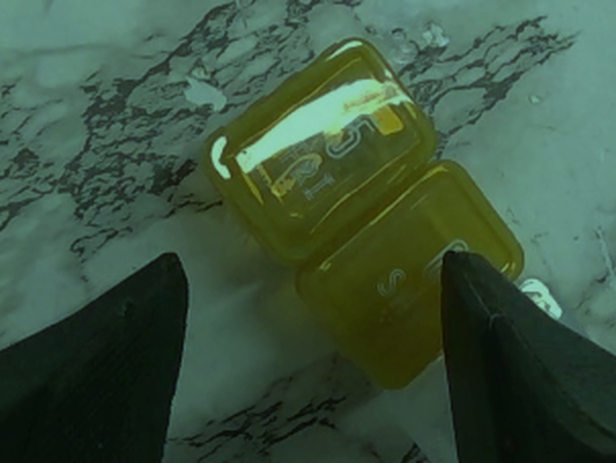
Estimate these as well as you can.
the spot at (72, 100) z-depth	159 mm
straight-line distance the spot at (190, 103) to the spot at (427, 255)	58 mm
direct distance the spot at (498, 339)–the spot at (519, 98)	101 mm
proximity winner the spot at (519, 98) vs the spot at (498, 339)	The spot at (498, 339)
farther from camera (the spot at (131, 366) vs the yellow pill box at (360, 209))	The yellow pill box at (360, 209)
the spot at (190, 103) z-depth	166 mm
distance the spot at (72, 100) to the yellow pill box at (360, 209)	61 mm
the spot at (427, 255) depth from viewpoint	151 mm
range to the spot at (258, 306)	167 mm
